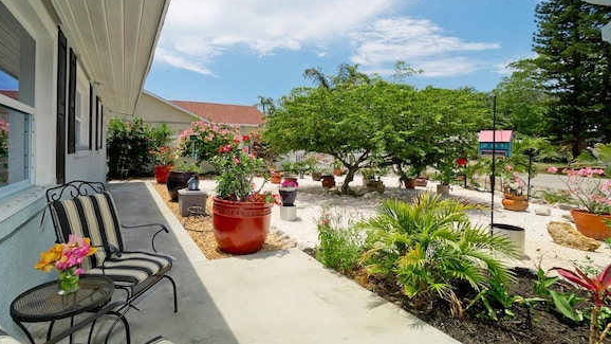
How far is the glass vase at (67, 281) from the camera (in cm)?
199.5
